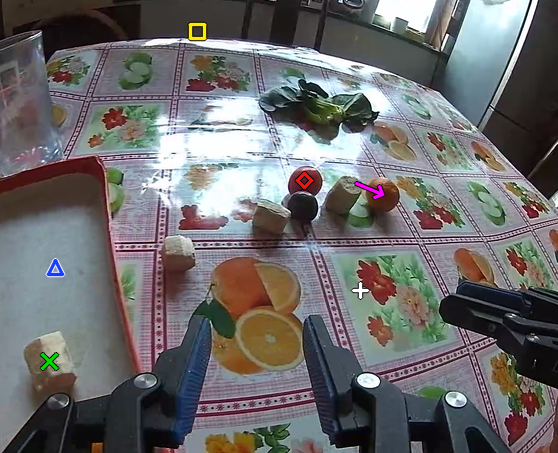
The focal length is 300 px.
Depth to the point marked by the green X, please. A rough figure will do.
About 11 cm
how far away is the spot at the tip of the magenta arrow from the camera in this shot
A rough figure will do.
About 29 cm
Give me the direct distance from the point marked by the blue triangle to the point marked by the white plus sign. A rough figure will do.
About 24 cm
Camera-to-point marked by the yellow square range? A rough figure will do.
About 126 cm
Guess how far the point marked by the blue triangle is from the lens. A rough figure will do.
About 18 cm
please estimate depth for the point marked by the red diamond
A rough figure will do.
About 27 cm
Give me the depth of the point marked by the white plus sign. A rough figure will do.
About 23 cm
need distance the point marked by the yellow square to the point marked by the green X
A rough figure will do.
About 159 cm
